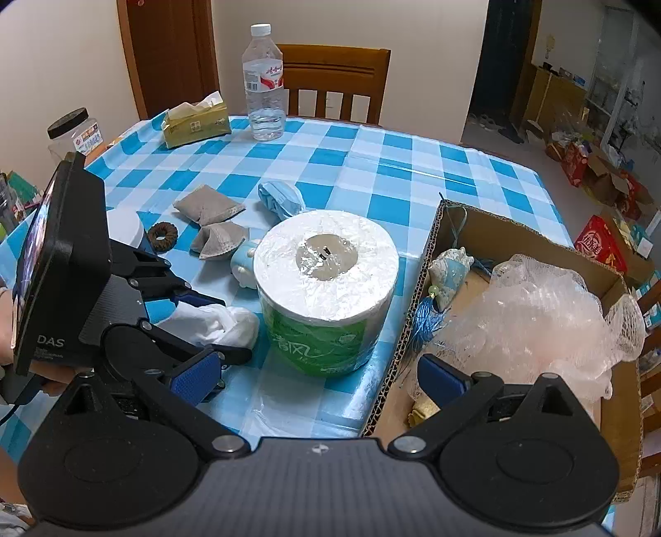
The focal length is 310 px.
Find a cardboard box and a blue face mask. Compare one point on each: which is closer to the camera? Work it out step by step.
Cardboard box: pixel (487, 236), depth ≈ 28.0 cm
Blue face mask: pixel (281, 196), depth ≈ 33.4 cm
Depths: 28.0 < 33.4
Answer: cardboard box
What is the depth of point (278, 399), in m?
0.235
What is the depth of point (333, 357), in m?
0.215
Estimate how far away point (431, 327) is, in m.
0.236
